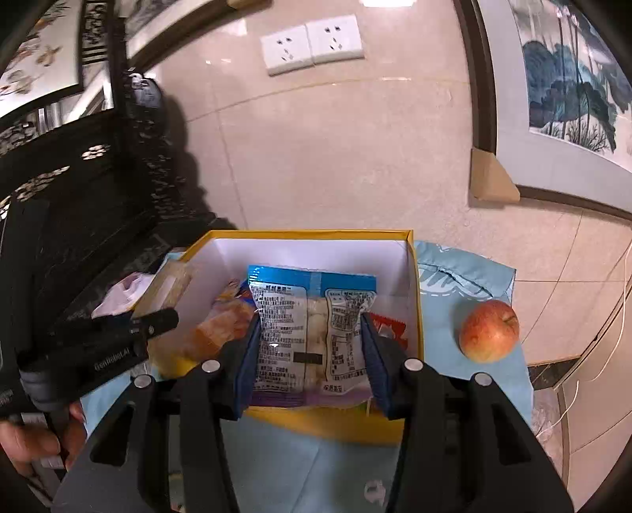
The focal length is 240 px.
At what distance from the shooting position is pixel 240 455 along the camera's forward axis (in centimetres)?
19.4

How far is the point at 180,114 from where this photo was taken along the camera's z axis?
422 mm

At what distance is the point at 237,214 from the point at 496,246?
1.902ft

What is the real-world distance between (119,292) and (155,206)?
0.804 ft

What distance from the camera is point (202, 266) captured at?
0.375 m

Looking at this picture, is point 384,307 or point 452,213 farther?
point 452,213

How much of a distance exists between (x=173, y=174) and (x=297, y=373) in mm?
487

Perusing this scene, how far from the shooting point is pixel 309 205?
48.1 cm

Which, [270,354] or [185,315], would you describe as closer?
[270,354]

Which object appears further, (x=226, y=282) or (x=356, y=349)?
(x=226, y=282)

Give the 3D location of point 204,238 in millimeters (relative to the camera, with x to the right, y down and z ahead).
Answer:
(-182, -33, 379)

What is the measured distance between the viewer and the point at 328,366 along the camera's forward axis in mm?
110

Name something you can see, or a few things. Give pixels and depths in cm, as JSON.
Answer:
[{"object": "apple", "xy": [489, 330], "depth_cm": 20.7}, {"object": "blue-clothed counter", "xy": [466, 276], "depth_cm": 35.0}, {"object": "blue-topped snack packet", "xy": [312, 315], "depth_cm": 11.8}]

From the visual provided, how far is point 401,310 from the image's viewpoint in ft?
1.084

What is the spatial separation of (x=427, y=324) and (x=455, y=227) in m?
0.216

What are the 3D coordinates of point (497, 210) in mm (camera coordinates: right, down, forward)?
(353, -91, 362)

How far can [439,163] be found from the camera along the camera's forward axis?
358mm

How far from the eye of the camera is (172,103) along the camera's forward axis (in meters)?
0.408
